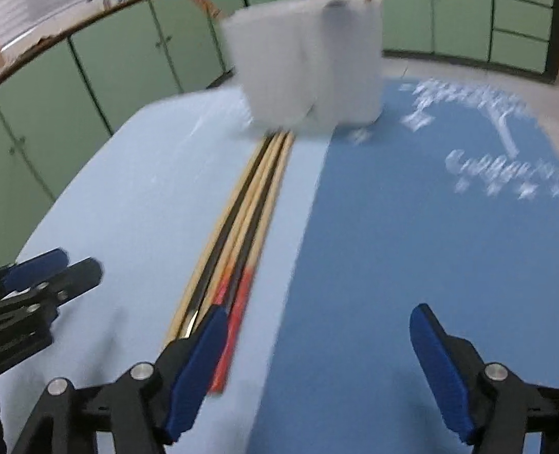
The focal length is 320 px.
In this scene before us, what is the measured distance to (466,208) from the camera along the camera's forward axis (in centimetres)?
19.3

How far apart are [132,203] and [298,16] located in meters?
0.232

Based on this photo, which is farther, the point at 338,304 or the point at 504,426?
the point at 338,304

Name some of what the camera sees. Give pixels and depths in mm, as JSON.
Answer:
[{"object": "white holder", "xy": [305, 59], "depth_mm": 264}]

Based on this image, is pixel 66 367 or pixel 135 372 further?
pixel 66 367

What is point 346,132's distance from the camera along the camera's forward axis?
0.285 metres

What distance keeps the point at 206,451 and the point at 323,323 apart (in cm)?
9.7

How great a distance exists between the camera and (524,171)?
202 millimetres

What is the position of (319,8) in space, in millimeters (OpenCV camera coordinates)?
(27, -179, 212)

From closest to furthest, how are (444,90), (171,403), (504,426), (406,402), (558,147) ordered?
(504,426)
(171,403)
(406,402)
(444,90)
(558,147)

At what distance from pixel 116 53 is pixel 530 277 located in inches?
66.66

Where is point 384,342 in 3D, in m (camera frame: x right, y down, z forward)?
(0.053, 0.061, 0.150)

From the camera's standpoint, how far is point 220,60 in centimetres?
186.7

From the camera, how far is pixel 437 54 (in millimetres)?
1581

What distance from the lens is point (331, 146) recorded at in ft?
0.903

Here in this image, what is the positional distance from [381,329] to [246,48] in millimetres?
262

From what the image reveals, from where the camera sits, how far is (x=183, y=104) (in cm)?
43.8

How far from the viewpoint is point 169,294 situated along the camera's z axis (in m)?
0.205
